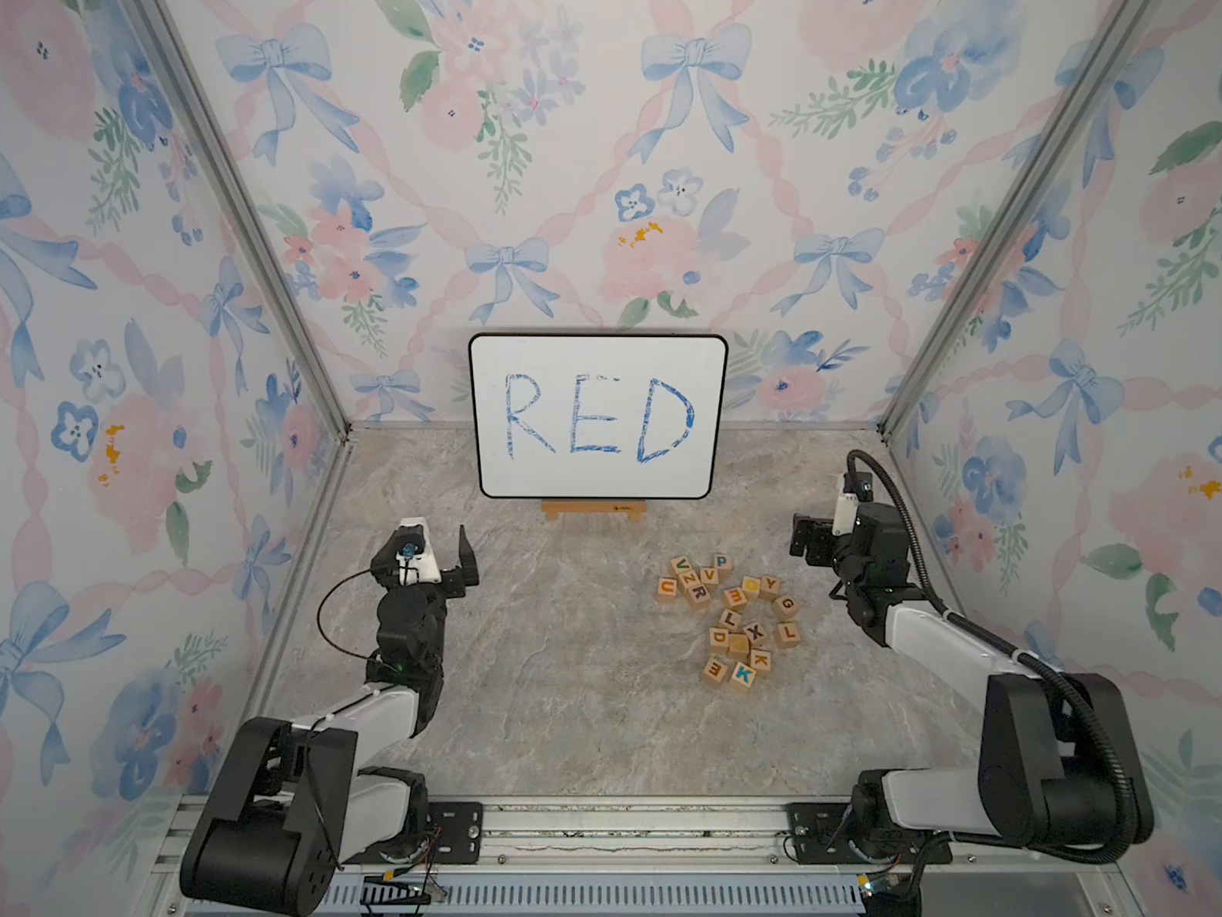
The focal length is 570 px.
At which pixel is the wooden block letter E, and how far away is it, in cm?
(715, 670), 87.5 cm
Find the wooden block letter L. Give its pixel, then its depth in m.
(788, 634), 0.912 m
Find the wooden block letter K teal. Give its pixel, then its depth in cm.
(741, 677), 86.5 cm
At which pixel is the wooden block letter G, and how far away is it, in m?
(787, 606), 0.942 m
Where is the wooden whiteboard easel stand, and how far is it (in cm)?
(634, 508), 104.1 cm
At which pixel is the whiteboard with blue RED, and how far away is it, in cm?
(557, 416), 98.4 cm
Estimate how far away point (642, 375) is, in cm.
94.8
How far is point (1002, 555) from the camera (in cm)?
94.4
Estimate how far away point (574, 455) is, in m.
1.014
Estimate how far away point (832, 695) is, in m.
0.881
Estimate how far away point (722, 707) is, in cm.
86.6
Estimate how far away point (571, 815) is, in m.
0.781
